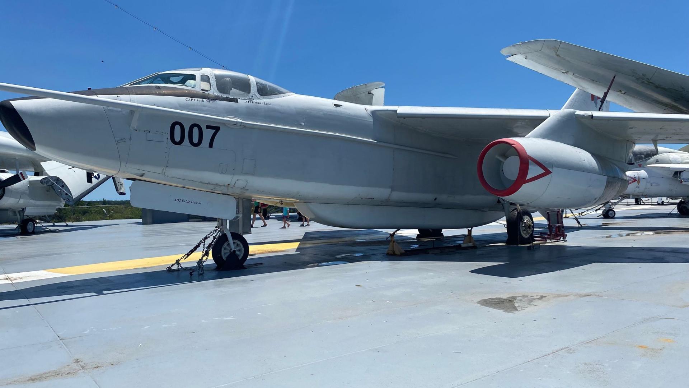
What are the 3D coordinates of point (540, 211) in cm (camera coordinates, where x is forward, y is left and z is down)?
(1002, -461, 42)

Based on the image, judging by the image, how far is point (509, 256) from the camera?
27.8ft

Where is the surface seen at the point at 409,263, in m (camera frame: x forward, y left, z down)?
(7.80, -1.19, 1.26)

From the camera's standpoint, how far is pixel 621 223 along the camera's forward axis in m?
17.6

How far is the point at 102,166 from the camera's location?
19.6 feet

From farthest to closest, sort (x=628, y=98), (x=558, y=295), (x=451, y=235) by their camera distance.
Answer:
(x=451, y=235) > (x=628, y=98) > (x=558, y=295)

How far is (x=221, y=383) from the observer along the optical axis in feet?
8.80

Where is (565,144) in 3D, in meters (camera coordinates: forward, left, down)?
(7.70, -3.97, -0.89)

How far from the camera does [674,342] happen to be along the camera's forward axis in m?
3.24

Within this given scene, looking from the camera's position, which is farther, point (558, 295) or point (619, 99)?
point (619, 99)

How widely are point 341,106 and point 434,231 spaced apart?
6064 millimetres

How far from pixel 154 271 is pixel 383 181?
180 inches

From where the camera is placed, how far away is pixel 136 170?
20.5 feet

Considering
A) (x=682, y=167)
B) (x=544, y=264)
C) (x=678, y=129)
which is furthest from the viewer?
(x=682, y=167)

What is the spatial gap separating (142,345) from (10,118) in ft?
12.3

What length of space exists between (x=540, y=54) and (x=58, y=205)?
2067cm

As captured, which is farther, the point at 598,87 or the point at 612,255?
the point at 598,87

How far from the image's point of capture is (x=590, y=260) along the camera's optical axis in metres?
7.61

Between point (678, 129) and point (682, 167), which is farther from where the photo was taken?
point (682, 167)

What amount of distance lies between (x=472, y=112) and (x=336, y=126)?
2790mm

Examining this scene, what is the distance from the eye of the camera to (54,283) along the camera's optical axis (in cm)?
641

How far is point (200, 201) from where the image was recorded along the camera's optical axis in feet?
22.9

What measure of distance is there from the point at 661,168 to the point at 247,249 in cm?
2208
